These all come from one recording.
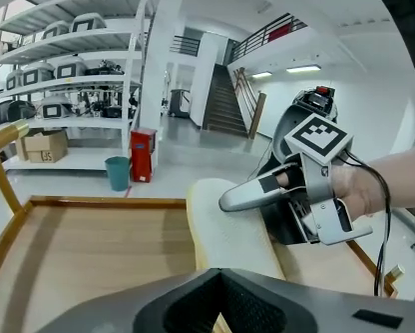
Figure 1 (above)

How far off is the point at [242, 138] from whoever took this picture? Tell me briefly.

About 3.65m.

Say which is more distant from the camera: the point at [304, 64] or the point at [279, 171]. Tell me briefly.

the point at [304, 64]

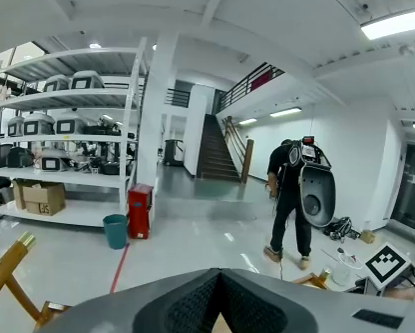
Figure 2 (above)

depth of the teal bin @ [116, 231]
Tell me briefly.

Depth: 1.17m.

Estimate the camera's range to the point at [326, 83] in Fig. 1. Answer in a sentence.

That's 3.00m.

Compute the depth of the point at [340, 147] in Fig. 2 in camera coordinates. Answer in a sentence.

Its depth is about 2.63m.

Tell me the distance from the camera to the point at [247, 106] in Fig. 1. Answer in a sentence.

It's 4.43m away.

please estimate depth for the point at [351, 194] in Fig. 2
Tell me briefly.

Roughly 2.21m from the viewpoint.

